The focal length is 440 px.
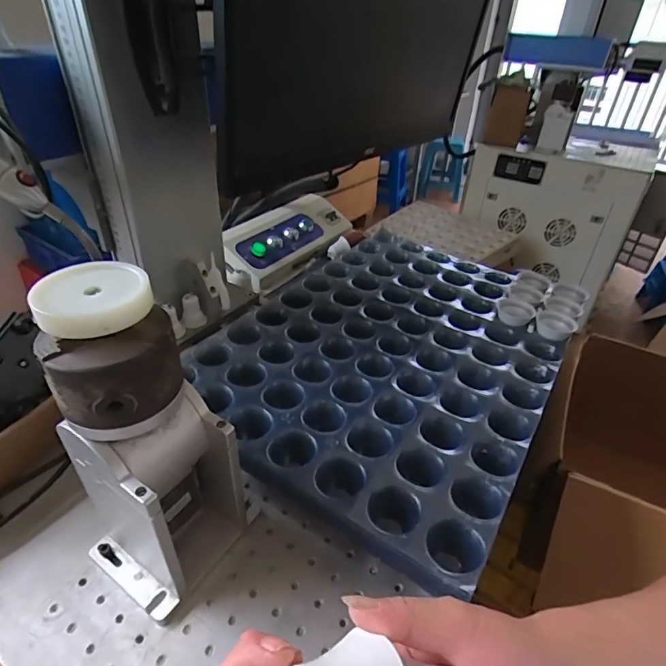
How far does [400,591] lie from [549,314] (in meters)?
0.425

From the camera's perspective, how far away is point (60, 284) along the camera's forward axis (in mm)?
257

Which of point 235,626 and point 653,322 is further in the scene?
point 653,322

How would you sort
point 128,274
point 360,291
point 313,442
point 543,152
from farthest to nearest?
point 543,152
point 360,291
point 313,442
point 128,274

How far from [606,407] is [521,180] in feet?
4.127

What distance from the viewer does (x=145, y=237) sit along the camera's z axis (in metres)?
0.518

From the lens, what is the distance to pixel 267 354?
1.780 ft

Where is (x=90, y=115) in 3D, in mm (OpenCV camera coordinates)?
(-246, -221, 444)

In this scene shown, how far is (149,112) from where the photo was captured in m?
0.459

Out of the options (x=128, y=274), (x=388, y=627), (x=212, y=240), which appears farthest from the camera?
(x=212, y=240)

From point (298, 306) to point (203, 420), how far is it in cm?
31.0

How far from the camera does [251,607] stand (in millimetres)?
362

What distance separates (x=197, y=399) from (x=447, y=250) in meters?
1.739

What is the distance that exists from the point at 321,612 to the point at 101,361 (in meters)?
0.272

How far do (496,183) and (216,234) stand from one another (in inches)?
65.91

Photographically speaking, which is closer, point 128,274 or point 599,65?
point 128,274

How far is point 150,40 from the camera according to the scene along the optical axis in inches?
16.74

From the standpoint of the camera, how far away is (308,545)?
407mm

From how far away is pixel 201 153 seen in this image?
53.9 centimetres

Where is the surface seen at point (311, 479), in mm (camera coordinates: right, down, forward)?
(-19, 128, 383)

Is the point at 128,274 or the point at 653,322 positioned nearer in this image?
the point at 128,274

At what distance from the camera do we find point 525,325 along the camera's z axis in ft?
1.986

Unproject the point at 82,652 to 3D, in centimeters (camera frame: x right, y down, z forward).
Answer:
(-18.9, 24.1, 33.0)
